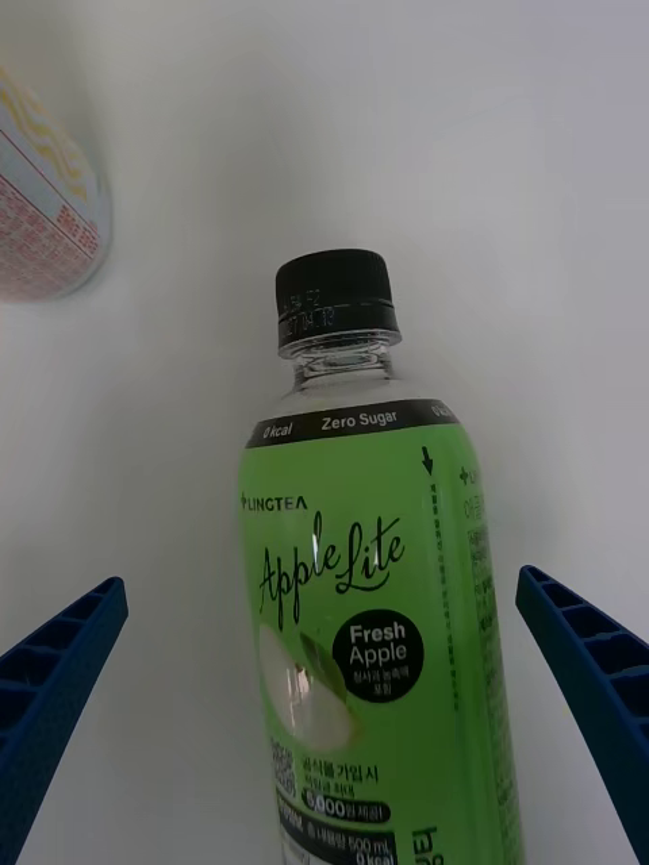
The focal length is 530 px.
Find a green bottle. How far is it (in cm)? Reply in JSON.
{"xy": [372, 608], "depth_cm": 11.0}
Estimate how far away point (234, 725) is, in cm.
17.0
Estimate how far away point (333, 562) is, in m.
0.112
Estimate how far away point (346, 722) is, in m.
0.112
